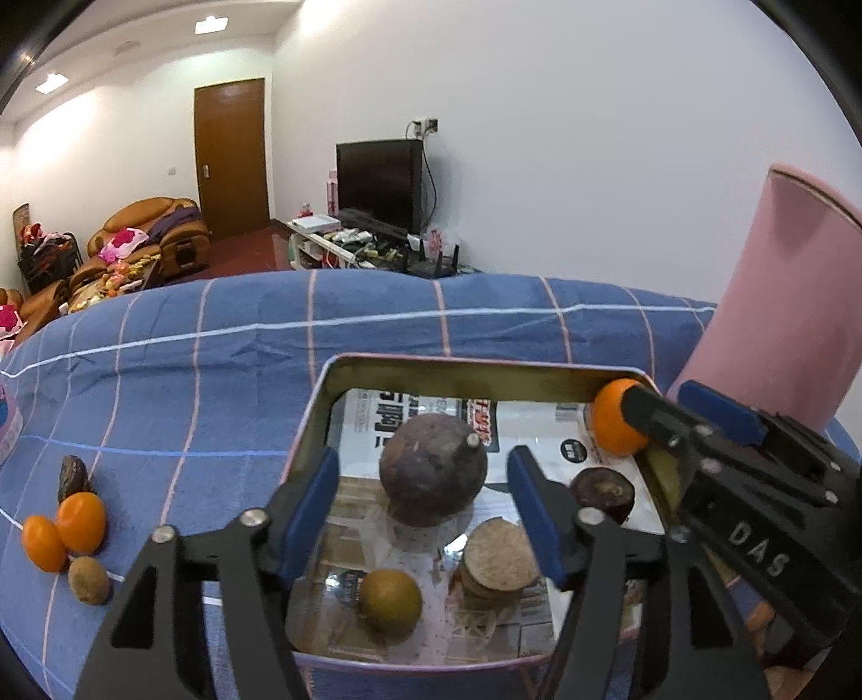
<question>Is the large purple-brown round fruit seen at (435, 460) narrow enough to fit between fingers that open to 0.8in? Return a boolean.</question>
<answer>false</answer>
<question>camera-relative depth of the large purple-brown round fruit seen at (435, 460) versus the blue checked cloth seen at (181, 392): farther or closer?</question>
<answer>closer</answer>
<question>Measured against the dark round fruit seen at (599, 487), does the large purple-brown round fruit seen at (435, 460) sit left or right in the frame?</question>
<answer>left</answer>
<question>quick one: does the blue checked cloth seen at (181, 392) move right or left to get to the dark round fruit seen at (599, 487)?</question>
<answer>right</answer>
